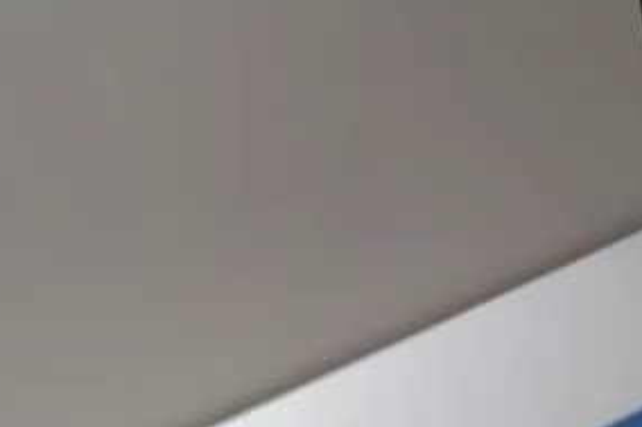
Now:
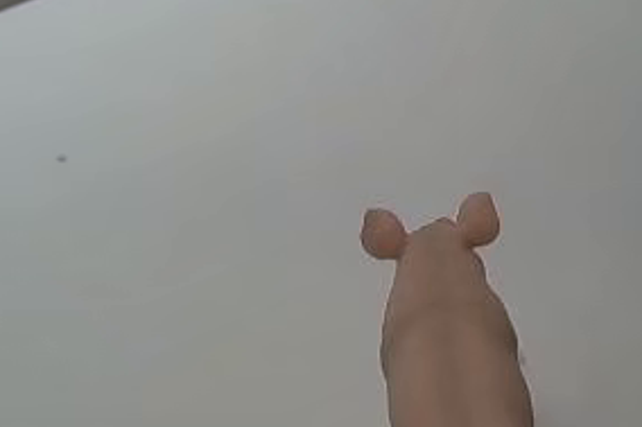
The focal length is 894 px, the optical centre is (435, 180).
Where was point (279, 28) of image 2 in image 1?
out of view
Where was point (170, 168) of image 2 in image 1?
out of view
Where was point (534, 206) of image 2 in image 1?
out of view
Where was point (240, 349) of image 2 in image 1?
out of view
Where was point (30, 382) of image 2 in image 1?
out of view
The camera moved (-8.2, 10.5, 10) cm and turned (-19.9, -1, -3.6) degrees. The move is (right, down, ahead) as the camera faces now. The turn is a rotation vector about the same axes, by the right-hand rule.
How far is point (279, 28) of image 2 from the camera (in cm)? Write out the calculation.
Match in image 1: out of view, so can't triangulate
Depth ≈ 34.4 cm
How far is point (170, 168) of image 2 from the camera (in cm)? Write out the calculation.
Match in image 1: out of view, so can't triangulate
Depth ≈ 29.7 cm
